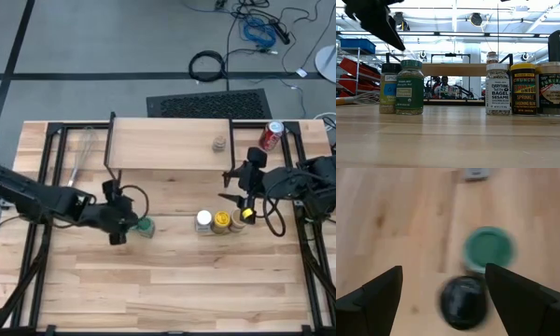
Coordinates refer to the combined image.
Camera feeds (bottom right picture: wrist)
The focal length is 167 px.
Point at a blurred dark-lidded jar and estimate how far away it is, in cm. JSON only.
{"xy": [464, 301], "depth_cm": 13.4}
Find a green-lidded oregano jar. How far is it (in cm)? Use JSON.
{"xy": [489, 248], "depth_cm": 14.4}
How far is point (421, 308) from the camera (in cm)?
24.4
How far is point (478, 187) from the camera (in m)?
0.292
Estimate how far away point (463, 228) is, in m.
0.272
